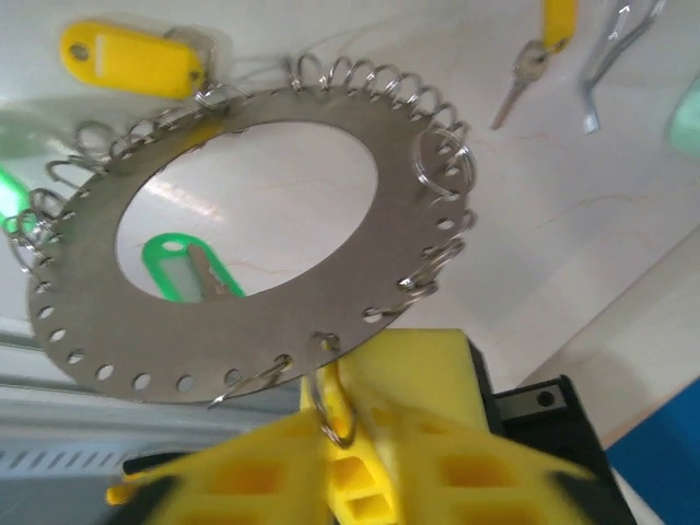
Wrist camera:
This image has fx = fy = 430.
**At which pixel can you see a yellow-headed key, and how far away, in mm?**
[126, 57], 156 millimetres

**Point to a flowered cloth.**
I can't find the flowered cloth in this picture.

